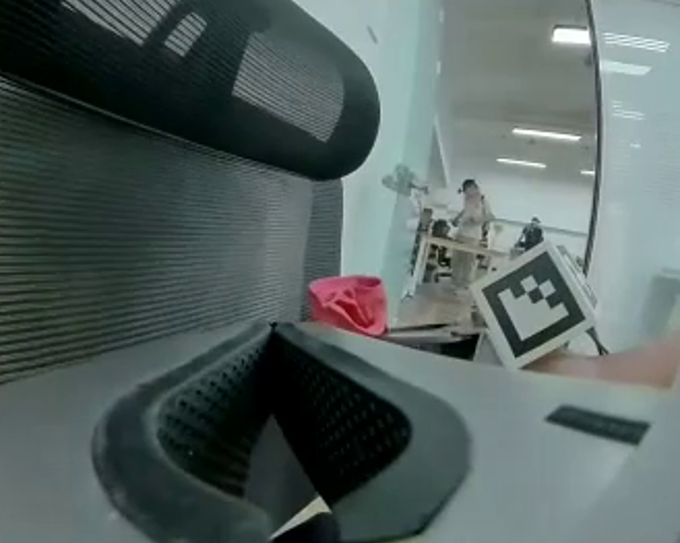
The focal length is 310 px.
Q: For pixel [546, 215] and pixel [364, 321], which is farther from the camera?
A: pixel [546, 215]
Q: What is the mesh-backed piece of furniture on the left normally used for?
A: Sitting
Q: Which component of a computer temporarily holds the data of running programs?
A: Random-access memory (RAM)
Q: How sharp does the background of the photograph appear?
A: The background appears somewhat blurred and lacks fine detail.
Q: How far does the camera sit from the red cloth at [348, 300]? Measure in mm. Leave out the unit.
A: 283
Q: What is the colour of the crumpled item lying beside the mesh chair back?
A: The crumpled item is bright pink.
